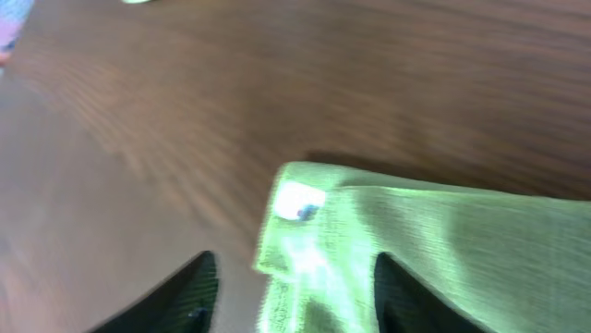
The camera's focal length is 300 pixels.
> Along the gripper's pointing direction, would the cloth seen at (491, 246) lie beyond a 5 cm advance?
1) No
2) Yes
1
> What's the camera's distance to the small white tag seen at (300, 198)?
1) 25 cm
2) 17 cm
2
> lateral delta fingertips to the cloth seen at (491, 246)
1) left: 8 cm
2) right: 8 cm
2
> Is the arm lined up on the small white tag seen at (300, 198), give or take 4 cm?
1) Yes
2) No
1
